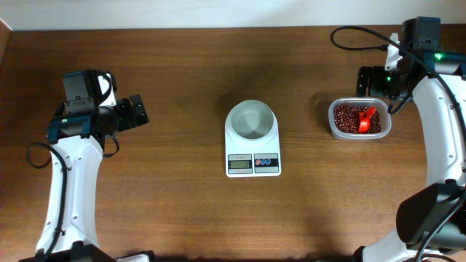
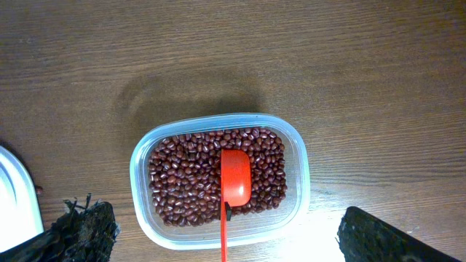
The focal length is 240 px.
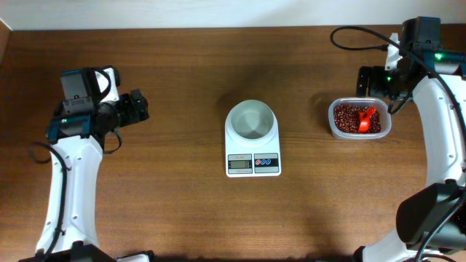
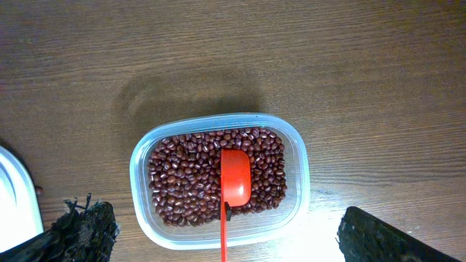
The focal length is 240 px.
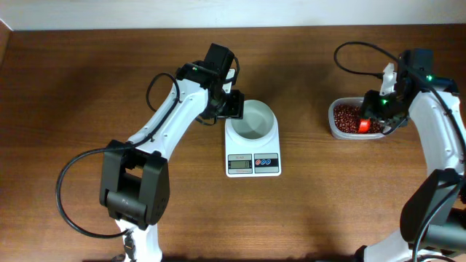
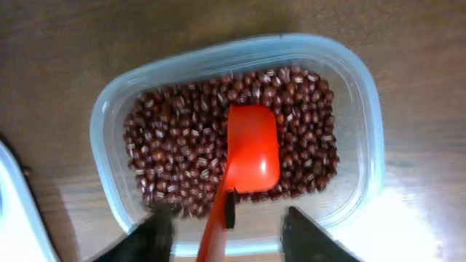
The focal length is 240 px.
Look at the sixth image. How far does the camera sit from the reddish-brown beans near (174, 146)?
14.9 cm
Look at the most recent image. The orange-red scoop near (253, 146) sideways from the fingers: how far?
right 1.3 cm
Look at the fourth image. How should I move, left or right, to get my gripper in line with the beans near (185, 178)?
left
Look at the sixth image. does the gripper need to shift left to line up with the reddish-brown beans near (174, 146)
yes
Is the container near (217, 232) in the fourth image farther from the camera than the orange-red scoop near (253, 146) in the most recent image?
yes
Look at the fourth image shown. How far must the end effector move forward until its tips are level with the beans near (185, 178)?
11.5 cm
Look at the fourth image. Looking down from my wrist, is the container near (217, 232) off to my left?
yes
